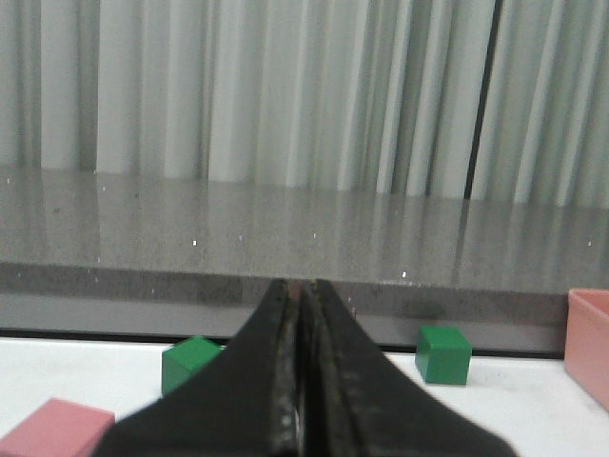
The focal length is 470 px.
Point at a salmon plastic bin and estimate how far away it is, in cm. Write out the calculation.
Position in the image: (586, 349)
Opposite edges: (586, 289), (586, 390)
Span in the image = 390 - 289 = 101 px
Physical span: about 12.1 cm
Distance from the camera = focal length * physical span / span in the image = 470 * 12.1 / 101 = 56.3 cm
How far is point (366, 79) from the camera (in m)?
1.163
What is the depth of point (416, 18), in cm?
114.4
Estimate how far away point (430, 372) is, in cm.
54.3
